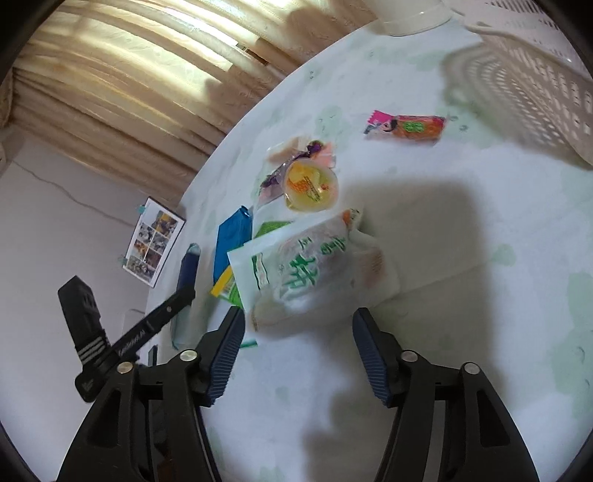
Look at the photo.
(1) Which sits further from the lens, the spot at pixel [179, 82] or the spot at pixel [417, 148]?
Solution: spot at pixel [179, 82]
(2) How far from the camera would you say the spot at pixel [124, 247] is, in inches? Roughly is fine.
Solution: 41
(3) Say which is nearer to the lens: the spot at pixel [388, 216] or the spot at pixel [149, 180].
Solution: spot at pixel [388, 216]
(4) What is the Euclidean distance between the spot at pixel [179, 82] and the spot at pixel [124, 247], in inches? Roughly is fine.
Solution: 36
(5) Is the spot at pixel [374, 244] out past 2 inches from the camera? (yes/no)
Solution: Yes
